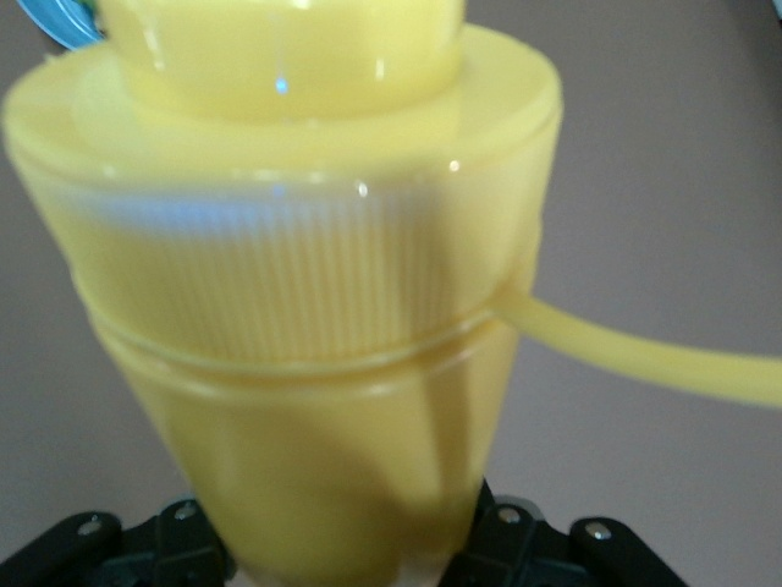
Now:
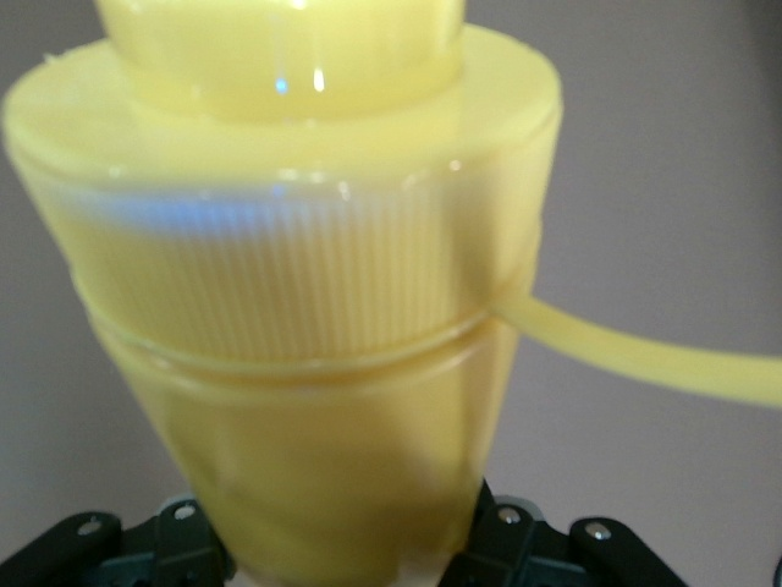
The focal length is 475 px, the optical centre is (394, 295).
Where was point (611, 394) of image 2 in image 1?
[676, 483]
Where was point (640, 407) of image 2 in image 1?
[709, 493]
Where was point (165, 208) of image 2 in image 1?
moved
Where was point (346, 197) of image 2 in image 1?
moved
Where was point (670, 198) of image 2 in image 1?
[710, 274]
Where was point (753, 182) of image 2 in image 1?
out of view
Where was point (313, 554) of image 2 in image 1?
moved
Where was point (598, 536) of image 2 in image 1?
on the gripper
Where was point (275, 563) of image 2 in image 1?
on the gripper
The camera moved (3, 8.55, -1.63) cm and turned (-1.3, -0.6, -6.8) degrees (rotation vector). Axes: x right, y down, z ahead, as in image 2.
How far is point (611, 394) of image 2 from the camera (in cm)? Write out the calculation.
Match in image 1: (676, 483)
Lens distortion: small
With the camera's turn undone = (676, 483) rotated by (1.3, 0.6, 6.8) degrees = (656, 504)
Shift in y = 504 - 394 = 110 px
Pixels from centre = 504 - 295 = 209 px
Depth = (focal length · move down - pixels from centre · move ahead) / shift = (475 · 8.55 - 209 · (-1.63)) / 110 = (4061.25 - (-340.67)) / 110 = 4401.92 / 110 = 40.0 cm
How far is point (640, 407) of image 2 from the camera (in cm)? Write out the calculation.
Match in image 1: (709, 493)
Lens distortion: small
With the camera's turn undone = (709, 493) rotated by (1.3, 0.6, 6.8) degrees = (688, 518)
Shift in y = 518 - 407 = 111 px
Pixels from centre = 518 - 295 = 223 px
Depth = (focal length · move down - pixels from centre · move ahead) / shift = (475 · 8.55 - 223 · (-1.63)) / 111 = (4061.25 - (-363.49)) / 111 = 4424.74 / 111 = 39.9 cm
